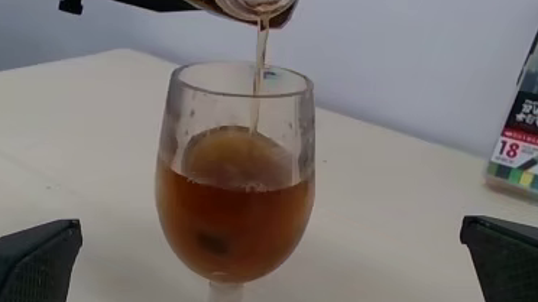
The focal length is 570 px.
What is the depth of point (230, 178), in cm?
21.8
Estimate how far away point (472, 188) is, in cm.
55.7
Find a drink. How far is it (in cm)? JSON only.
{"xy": [233, 211], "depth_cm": 22.1}
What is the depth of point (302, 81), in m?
0.23
